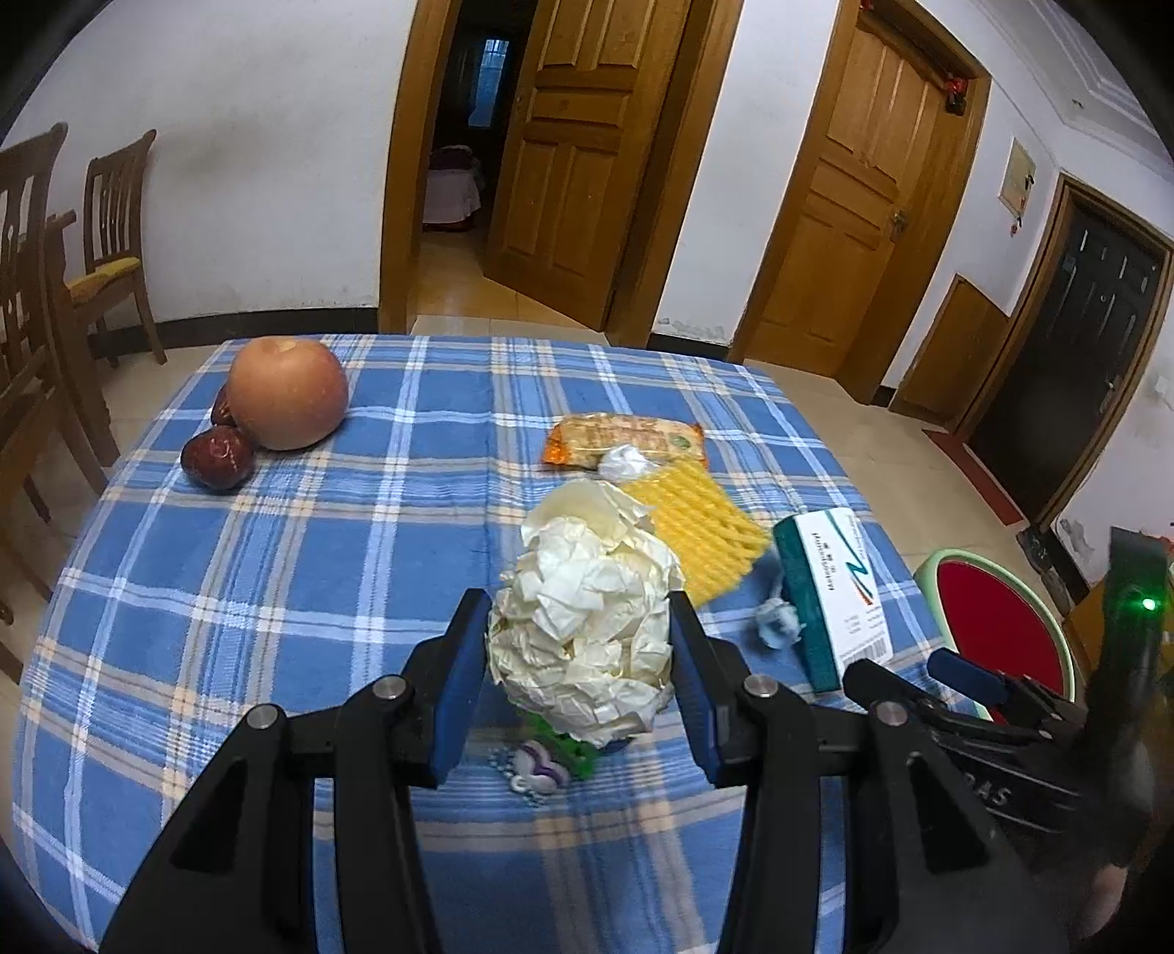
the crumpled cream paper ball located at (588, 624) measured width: 4.1 cm
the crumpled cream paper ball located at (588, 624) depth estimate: 9.5 cm
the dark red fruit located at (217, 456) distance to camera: 18.3 cm
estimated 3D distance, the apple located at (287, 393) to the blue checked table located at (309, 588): 10.4 cm
